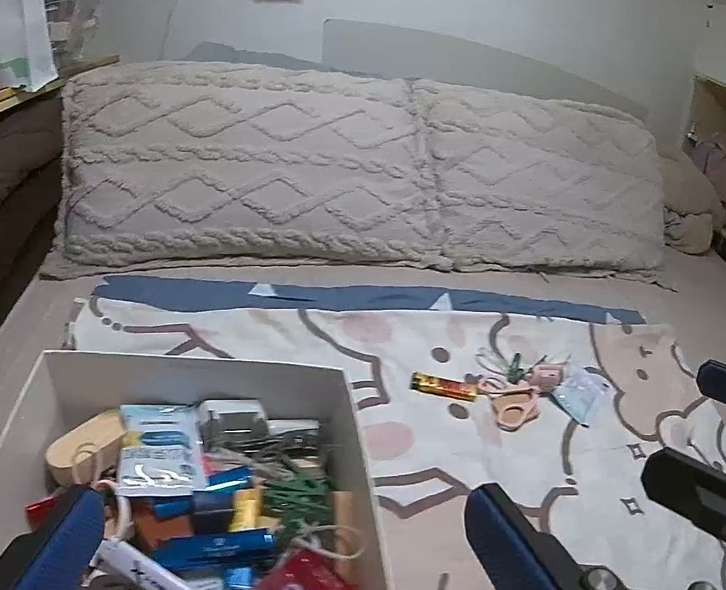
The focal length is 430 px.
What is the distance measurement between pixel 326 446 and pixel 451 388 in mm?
195

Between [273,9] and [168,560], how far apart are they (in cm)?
120.3

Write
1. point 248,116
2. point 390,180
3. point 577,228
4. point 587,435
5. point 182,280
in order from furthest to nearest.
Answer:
point 577,228
point 390,180
point 248,116
point 182,280
point 587,435

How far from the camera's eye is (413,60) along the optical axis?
3.591 feet

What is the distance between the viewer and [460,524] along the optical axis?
1.163ft

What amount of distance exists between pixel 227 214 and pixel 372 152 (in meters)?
0.28

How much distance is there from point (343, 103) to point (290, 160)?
160 millimetres

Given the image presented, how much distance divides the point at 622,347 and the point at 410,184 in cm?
46.0

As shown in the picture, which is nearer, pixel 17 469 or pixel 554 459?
pixel 17 469

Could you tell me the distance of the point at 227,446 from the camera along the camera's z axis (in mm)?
326

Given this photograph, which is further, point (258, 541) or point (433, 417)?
point (433, 417)

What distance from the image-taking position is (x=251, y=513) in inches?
10.50

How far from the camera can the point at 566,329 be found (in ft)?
1.96

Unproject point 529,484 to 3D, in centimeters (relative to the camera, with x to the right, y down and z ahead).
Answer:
(18.1, 18.6, 39.8)

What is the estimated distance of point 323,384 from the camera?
1.172ft

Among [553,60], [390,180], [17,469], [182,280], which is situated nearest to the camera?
[17,469]

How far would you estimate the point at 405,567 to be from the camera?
12.33 inches

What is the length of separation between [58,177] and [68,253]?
0.447ft

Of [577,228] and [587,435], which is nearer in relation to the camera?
[587,435]

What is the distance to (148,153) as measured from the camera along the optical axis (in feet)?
1.99

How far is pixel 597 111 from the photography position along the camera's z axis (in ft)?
2.87

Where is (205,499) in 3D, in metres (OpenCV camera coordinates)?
(-0.106, 0.140, 0.260)

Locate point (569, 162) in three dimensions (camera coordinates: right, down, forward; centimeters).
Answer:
(45.7, -29.8, 84.4)
